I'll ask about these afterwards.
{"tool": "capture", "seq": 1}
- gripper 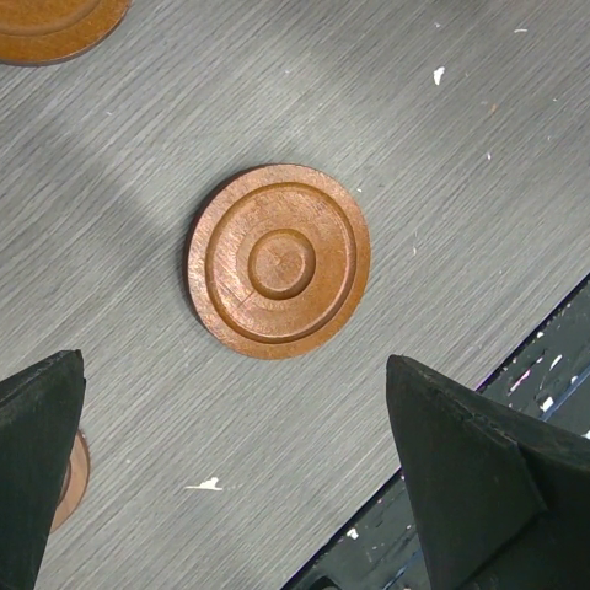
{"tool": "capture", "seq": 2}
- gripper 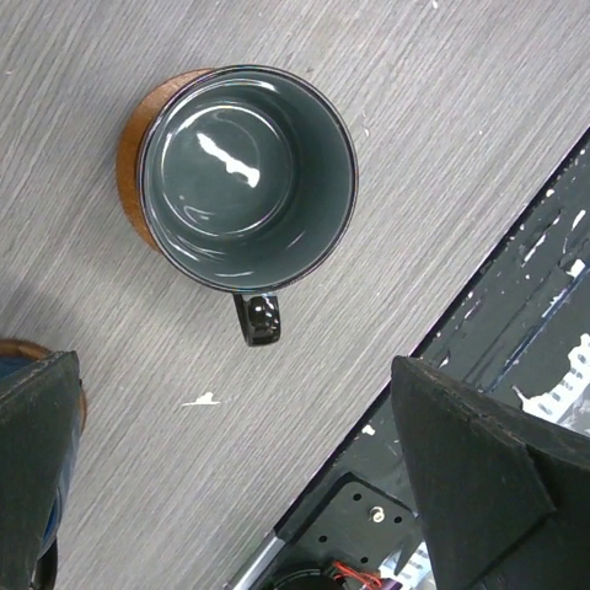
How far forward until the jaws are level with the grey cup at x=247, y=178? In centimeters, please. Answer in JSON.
{"result_cm": 16.2}

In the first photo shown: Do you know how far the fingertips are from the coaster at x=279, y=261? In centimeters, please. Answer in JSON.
{"result_cm": 15.5}

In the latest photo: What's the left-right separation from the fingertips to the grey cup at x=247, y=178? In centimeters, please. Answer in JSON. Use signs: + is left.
{"left_cm": -0.6}

